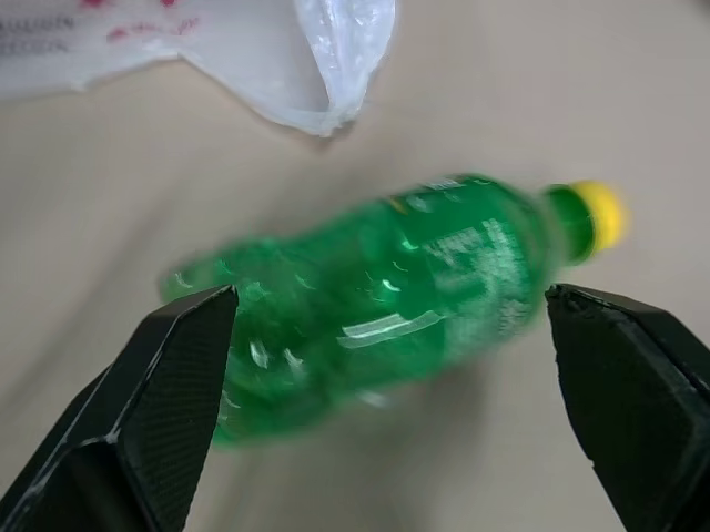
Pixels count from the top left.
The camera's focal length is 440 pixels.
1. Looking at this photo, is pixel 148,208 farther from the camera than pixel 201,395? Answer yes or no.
Yes.
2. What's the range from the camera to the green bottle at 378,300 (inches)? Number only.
4.8
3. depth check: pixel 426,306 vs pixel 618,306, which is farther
pixel 426,306
